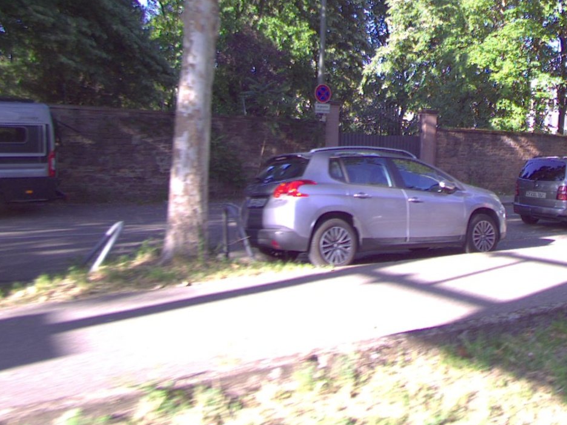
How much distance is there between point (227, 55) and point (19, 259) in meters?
25.5

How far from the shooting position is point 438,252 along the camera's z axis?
9139mm

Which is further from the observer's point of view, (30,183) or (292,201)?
(30,183)

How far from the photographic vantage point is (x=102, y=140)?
57.8 ft

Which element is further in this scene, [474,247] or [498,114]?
[498,114]

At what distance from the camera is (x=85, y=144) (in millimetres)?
17445

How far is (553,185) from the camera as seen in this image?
12389mm

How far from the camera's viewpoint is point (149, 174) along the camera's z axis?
18224mm

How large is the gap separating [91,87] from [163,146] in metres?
7.01

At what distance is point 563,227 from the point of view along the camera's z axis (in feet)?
41.6

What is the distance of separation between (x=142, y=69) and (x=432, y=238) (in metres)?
16.6

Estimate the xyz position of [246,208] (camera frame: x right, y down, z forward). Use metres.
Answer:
(-0.44, -0.05, 7.95)

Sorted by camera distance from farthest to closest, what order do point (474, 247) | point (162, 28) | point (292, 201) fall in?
1. point (162, 28)
2. point (474, 247)
3. point (292, 201)

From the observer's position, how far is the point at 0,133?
14364 millimetres

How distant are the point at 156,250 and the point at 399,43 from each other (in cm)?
3519

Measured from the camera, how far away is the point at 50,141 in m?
14.7

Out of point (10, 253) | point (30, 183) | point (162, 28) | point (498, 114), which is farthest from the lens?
point (162, 28)

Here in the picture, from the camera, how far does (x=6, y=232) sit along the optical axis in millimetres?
11406

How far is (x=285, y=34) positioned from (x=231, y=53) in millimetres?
7827

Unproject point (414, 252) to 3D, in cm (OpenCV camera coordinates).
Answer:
(204, 61, 927)

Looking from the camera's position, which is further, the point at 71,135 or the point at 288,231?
the point at 71,135

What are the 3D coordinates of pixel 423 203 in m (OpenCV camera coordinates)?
(1.90, -0.12, 8.01)

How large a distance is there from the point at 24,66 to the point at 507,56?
66.3 feet
